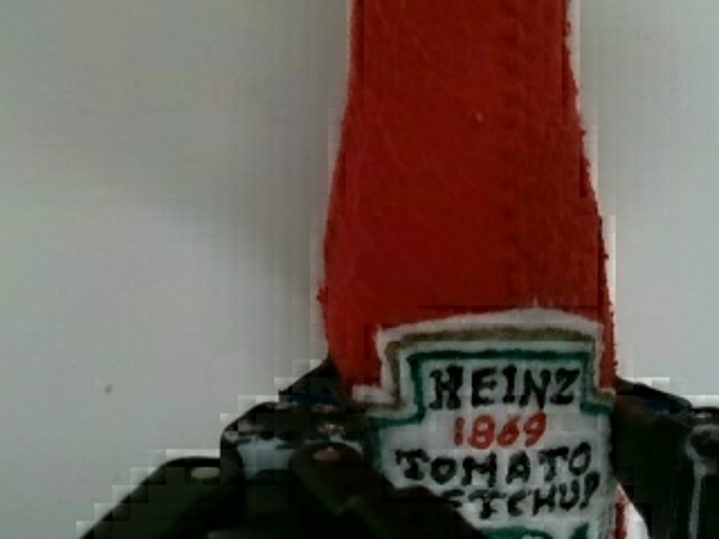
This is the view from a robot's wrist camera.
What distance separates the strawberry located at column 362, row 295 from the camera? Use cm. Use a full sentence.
This photo doesn't show any strawberry.
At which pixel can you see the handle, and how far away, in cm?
I can't spot any handle.
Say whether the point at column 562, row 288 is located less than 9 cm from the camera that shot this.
No
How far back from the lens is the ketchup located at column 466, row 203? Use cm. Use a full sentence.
The camera sees the ketchup located at column 466, row 203 at a depth of 15.3 cm.
